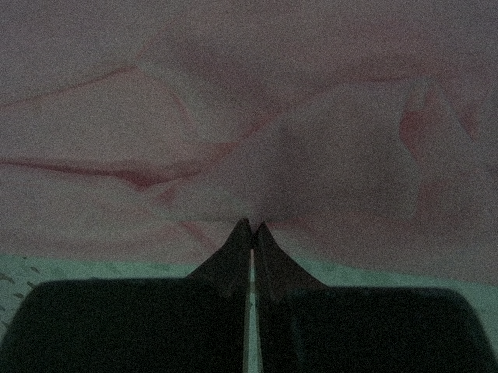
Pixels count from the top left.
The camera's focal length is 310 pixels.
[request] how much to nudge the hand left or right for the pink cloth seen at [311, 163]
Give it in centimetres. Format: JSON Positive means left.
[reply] {"left_cm": -3.0}
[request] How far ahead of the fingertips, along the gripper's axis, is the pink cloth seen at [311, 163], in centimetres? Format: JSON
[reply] {"estimate_cm": 3.0}
